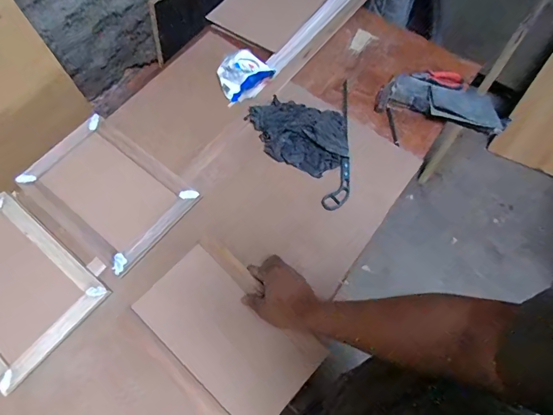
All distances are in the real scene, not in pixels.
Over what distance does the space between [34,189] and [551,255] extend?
183.2 cm

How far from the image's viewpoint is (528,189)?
160.1 centimetres

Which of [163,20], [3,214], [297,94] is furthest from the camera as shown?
[163,20]

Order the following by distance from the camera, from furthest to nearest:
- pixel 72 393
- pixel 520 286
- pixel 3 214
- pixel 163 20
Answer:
pixel 520 286 → pixel 163 20 → pixel 3 214 → pixel 72 393

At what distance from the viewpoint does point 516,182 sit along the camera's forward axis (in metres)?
1.608

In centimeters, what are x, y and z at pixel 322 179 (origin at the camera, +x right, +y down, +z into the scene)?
(9.1, -5.6, 77.4)

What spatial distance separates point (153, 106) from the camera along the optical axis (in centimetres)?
94.7

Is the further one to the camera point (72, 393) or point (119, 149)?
point (119, 149)

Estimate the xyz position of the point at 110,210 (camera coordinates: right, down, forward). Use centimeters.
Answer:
(-31.1, 0.5, 73.3)

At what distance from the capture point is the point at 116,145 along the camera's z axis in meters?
0.790

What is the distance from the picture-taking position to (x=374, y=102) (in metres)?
0.866

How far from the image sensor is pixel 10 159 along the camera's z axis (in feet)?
3.185

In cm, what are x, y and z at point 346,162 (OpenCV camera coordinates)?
(14.1, -9.1, 78.4)

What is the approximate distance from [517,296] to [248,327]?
1.383 m

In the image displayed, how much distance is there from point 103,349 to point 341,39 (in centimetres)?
86.0

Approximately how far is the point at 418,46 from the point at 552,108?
0.734 metres

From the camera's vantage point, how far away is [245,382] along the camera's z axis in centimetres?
63.4

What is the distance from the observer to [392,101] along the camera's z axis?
0.863m

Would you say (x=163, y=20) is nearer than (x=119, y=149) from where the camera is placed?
No

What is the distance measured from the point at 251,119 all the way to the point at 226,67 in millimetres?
128

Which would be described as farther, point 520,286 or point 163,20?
point 520,286

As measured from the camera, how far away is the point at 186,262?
704mm

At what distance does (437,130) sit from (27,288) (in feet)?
2.786
